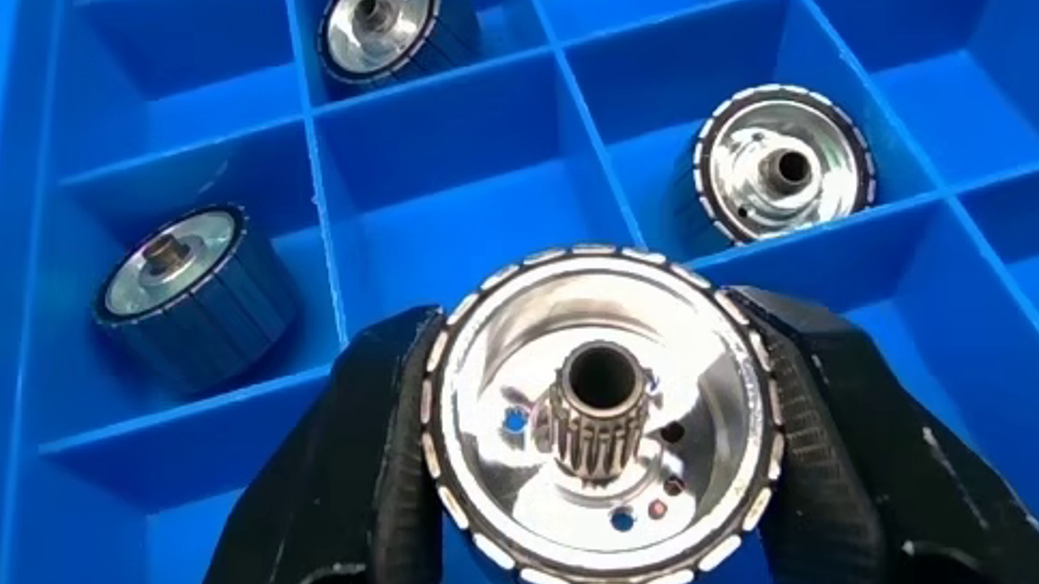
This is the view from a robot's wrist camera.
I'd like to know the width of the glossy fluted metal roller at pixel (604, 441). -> Approx. 0.038 m
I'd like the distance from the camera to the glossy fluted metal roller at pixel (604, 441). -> Approx. 0.086 m
